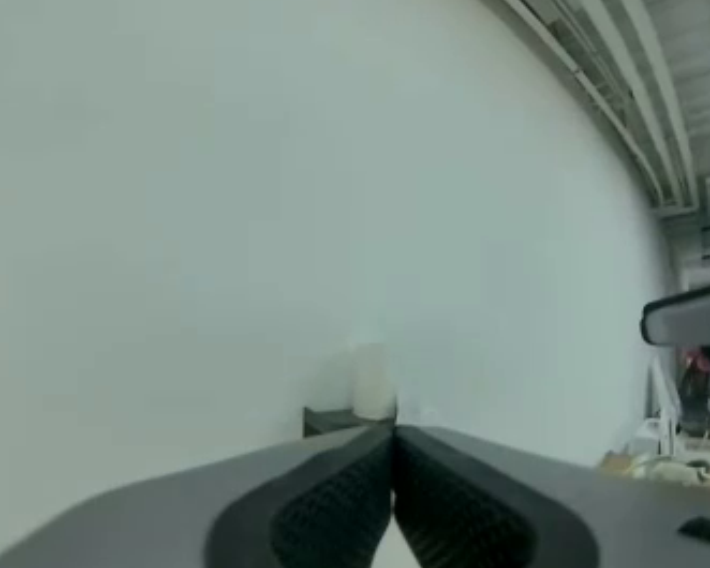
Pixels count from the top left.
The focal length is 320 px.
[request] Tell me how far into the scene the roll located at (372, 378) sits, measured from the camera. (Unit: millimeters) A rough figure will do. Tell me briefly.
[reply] Its depth is about 468 mm.
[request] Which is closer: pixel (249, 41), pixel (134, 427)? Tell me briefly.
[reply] It looks like pixel (134, 427) is nearer.
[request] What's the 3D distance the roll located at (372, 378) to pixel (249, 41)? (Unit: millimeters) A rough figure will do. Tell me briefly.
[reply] roughly 562 mm
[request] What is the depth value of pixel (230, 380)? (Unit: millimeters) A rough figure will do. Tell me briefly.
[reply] 387 mm, roughly.
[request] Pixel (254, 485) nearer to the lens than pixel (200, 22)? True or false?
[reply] True
